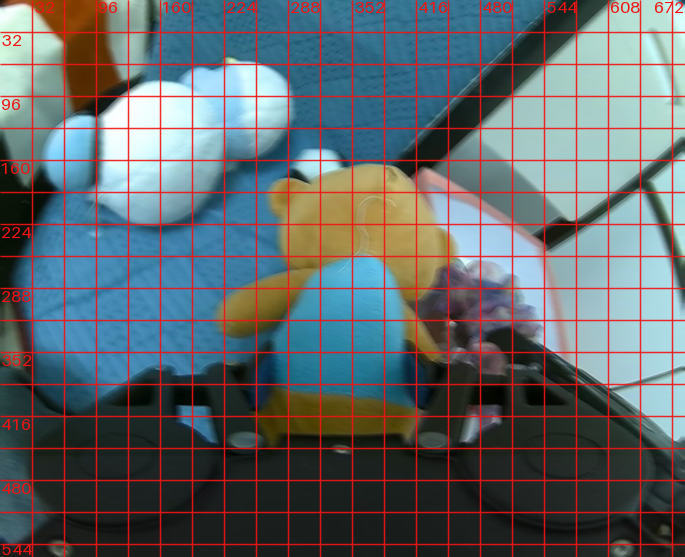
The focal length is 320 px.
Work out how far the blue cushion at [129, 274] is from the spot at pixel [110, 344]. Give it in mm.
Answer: About 69 mm.
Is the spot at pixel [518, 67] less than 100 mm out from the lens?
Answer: No.
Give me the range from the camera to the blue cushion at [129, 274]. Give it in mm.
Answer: About 257 mm.
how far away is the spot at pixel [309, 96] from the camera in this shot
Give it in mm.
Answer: About 350 mm.
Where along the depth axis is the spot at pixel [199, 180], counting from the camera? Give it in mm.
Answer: About 262 mm.
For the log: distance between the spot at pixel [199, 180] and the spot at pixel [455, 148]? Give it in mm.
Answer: About 288 mm.
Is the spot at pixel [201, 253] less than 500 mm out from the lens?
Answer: Yes.
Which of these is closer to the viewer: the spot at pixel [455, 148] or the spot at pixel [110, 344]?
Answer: The spot at pixel [110, 344].
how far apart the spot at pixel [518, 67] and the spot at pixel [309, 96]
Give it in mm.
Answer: About 250 mm.
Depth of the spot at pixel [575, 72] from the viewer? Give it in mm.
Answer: About 231 mm.
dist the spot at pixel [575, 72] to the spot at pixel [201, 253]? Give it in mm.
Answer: About 461 mm.
